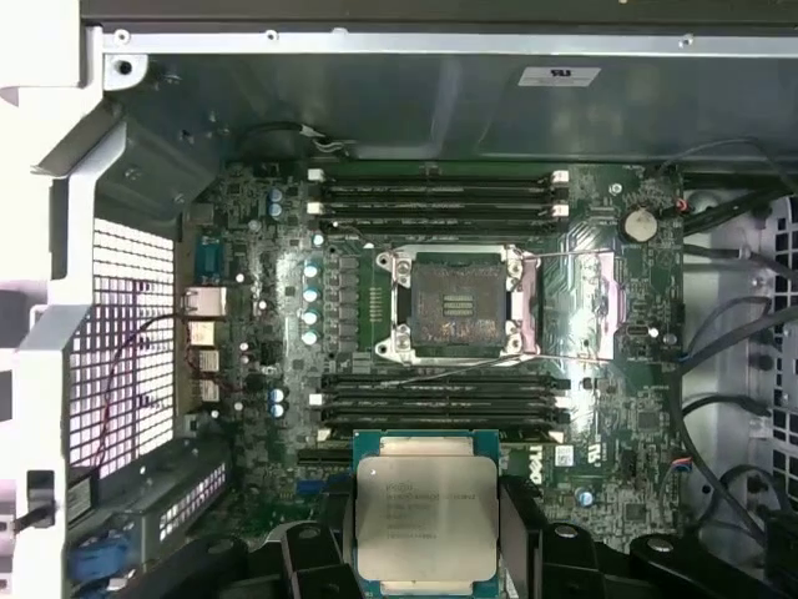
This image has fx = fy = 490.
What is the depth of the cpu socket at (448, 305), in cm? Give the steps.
Physical span ≈ 8.7 cm
Opposite edges: (392, 305), (533, 305)
Span in the image = 533 − 392 = 141 px
Distance from the camera = focal length × physical span / span in the image = 490 × 8.7 / 141 = 30.2 cm
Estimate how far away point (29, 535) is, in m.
0.16
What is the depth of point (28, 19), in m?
0.16
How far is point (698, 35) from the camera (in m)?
0.16
